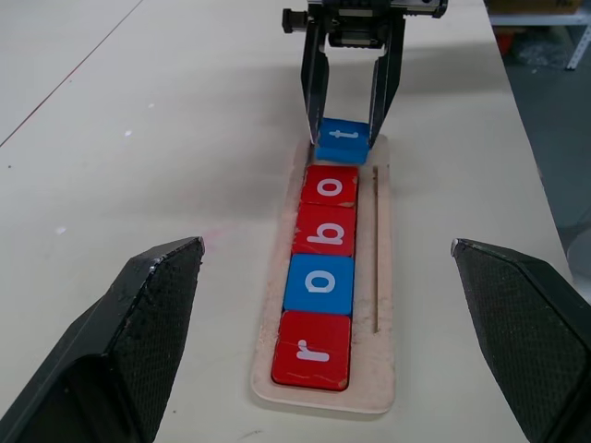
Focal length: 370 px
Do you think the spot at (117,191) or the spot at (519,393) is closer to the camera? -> In the depth comparison of the spot at (117,191) and the spot at (519,393), the closer one is the spot at (519,393).
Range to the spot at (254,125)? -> The spot at (254,125) lies at roughly 259mm from the camera.
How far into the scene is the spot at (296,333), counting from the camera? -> From the lens, the spot at (296,333) is about 156mm away.
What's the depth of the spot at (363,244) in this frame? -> Seen from the camera, the spot at (363,244) lies at a depth of 187mm.
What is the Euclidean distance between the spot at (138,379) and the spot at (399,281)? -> The distance from the spot at (138,379) to the spot at (399,281) is 137mm.
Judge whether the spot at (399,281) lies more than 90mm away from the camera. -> yes
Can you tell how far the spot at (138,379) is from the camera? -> The photo places the spot at (138,379) at a depth of 65mm.
